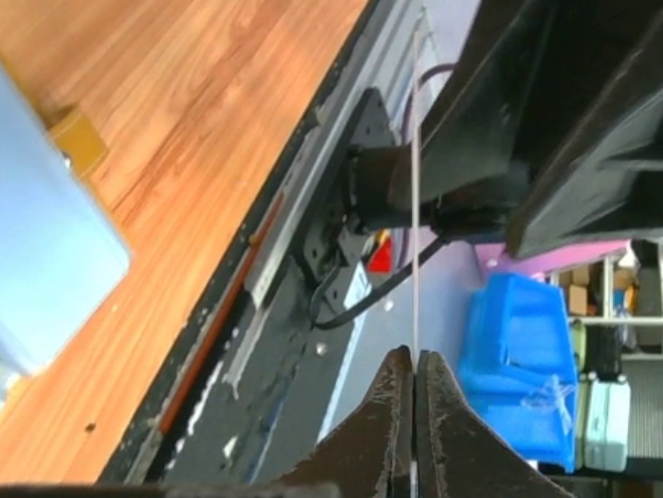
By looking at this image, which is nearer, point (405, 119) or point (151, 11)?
point (151, 11)

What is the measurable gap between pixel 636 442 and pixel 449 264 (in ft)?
12.931

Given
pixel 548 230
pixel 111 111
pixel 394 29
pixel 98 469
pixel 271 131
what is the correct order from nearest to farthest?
pixel 548 230
pixel 98 469
pixel 111 111
pixel 271 131
pixel 394 29

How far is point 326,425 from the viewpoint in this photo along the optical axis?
45.2cm

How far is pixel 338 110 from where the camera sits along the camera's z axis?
500mm

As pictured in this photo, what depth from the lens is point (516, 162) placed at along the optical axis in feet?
0.794

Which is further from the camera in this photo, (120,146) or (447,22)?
(447,22)

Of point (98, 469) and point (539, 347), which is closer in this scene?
point (98, 469)

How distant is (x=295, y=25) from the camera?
17.80 inches

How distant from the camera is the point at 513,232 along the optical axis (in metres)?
0.159

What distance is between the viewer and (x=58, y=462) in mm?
261

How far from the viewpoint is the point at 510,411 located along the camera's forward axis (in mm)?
776

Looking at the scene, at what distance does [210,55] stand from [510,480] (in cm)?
32.8

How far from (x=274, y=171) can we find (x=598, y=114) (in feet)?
0.906

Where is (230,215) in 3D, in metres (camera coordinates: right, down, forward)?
(-0.054, -0.018, 0.372)

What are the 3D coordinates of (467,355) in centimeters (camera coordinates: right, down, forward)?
(16.3, 12.7, 76.7)

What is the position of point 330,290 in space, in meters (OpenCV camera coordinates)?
(0.001, 0.029, 0.459)

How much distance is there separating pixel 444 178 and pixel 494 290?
632 mm

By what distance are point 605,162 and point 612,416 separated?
166.95 inches

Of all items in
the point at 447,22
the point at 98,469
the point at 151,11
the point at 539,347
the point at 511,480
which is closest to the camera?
the point at 511,480

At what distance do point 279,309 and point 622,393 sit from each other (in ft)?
13.350

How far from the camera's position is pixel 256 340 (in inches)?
15.28

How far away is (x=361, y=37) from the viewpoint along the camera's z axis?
560mm
